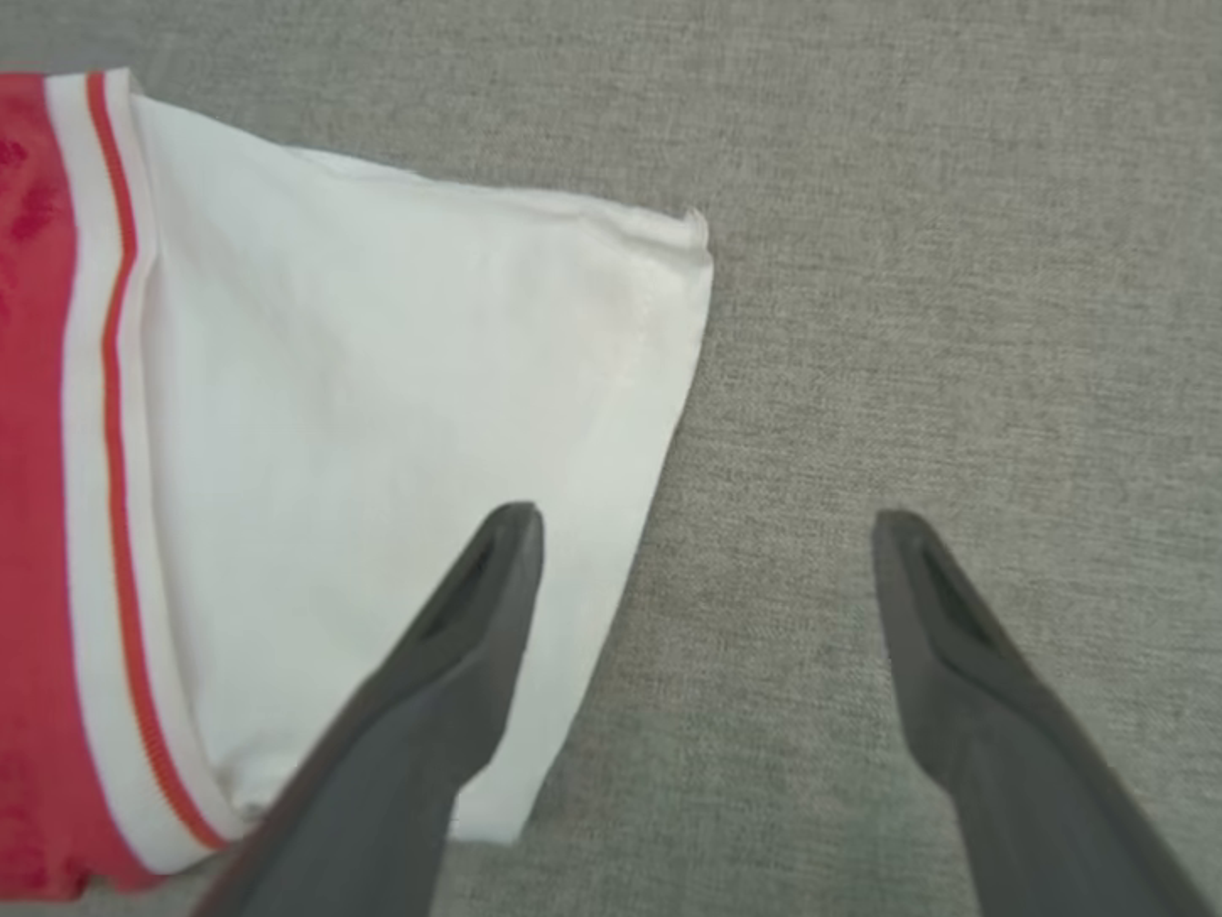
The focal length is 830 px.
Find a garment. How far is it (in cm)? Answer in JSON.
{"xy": [86, 377], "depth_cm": 15.1}
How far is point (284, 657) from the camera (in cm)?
14.3
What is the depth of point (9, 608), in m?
0.141
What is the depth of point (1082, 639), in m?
0.143
